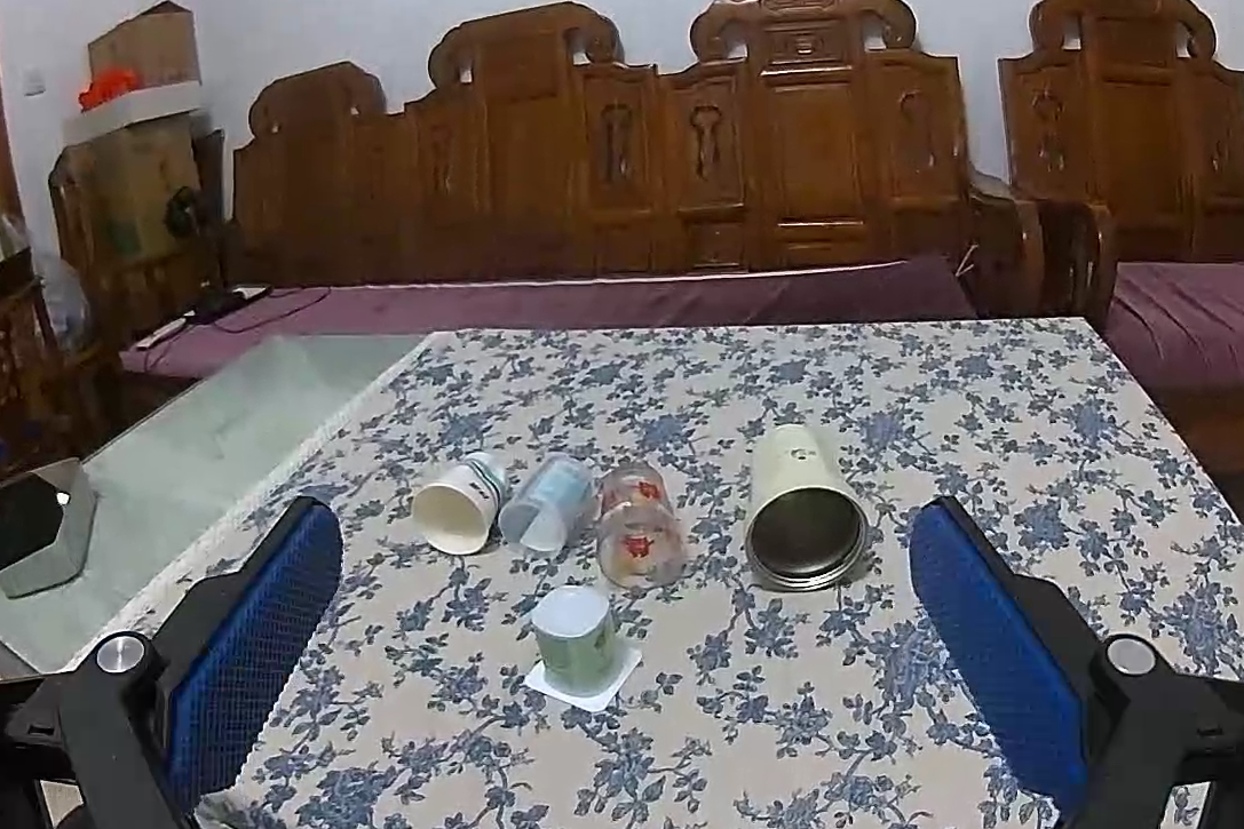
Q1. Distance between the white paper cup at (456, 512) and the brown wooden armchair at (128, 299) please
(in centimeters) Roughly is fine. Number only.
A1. 167

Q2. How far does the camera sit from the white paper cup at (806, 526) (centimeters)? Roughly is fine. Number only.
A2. 50

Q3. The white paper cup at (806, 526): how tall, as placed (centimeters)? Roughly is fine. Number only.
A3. 9

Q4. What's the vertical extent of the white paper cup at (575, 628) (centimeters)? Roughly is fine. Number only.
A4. 6

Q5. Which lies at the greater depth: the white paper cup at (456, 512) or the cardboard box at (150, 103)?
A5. cardboard box

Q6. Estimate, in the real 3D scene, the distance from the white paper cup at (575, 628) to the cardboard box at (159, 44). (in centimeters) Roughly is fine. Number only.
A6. 236

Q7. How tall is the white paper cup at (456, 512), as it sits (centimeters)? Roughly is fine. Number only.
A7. 6

